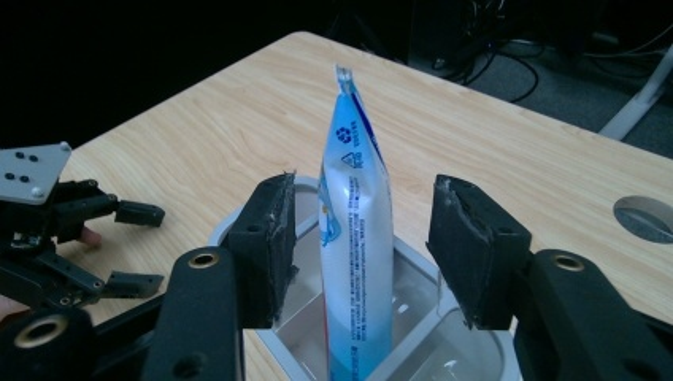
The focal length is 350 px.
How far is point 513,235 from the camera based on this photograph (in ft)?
0.234

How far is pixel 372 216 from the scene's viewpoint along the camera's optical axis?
0.469ft

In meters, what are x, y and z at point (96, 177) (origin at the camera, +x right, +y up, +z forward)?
(-0.280, 0.015, 0.399)

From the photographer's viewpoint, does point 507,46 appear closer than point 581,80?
No

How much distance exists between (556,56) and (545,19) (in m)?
0.190

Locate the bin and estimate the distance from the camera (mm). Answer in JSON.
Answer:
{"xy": [426, 340], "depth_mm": 141}

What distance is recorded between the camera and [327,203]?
15.3 centimetres

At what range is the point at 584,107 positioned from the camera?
1294 millimetres

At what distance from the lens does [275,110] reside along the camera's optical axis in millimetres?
443

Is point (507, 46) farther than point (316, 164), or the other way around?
point (507, 46)

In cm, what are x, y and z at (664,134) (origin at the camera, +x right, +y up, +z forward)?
(111.0, 19.0, 116.0)

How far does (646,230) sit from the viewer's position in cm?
28.5

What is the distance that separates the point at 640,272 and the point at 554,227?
62 millimetres

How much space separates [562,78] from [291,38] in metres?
1.342

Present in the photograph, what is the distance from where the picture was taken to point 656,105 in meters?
1.252

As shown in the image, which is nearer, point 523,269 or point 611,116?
point 523,269

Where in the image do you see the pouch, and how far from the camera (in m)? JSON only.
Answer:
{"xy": [354, 237], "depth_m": 0.147}

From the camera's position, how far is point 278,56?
53.6cm

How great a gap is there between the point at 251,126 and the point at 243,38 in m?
0.692
